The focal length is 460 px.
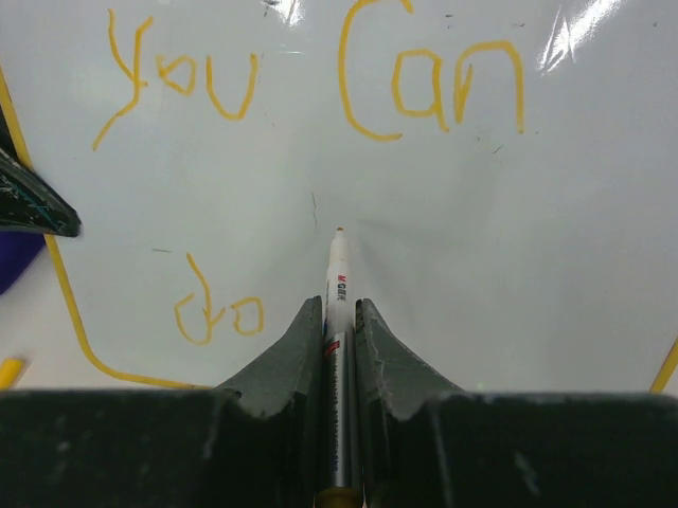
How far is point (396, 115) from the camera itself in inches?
8.02

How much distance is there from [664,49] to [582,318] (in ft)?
0.43

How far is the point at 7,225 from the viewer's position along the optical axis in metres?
0.25

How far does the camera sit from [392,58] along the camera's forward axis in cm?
19.2

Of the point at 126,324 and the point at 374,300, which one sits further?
the point at 126,324

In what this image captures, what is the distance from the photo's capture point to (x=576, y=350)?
0.819 feet

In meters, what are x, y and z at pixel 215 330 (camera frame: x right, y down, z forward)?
(-0.077, 0.048, 0.286)

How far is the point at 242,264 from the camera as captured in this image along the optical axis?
25.8 centimetres

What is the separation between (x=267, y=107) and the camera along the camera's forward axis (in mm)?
211

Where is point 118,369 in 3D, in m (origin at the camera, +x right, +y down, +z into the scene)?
(-0.152, 0.080, 0.317)

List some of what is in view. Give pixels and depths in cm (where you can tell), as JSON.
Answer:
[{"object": "white marker", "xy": [335, 279]}, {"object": "board", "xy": [555, 266], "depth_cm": 22.7}]

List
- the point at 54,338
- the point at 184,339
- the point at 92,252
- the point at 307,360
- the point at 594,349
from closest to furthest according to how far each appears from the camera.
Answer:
1. the point at 307,360
2. the point at 594,349
3. the point at 92,252
4. the point at 184,339
5. the point at 54,338

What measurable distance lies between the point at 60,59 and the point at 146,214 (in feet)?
0.27

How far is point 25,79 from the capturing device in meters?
0.22

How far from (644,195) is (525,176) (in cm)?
5.4

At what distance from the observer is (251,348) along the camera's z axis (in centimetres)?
28.7

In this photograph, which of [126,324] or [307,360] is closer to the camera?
[307,360]

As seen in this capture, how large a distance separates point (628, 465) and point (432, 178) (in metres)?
0.19
